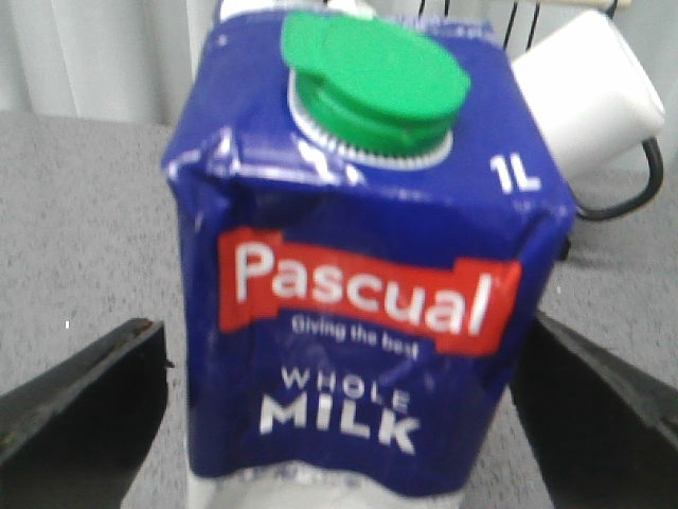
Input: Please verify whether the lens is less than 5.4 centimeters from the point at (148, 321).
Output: no
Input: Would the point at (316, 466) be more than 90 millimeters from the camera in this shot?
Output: yes
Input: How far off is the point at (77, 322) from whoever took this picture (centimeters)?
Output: About 30.5 centimeters from the camera.
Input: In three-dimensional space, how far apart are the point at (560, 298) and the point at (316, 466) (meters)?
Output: My estimate is 0.285 meters.
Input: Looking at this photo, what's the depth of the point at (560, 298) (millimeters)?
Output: Close to 361 millimeters.
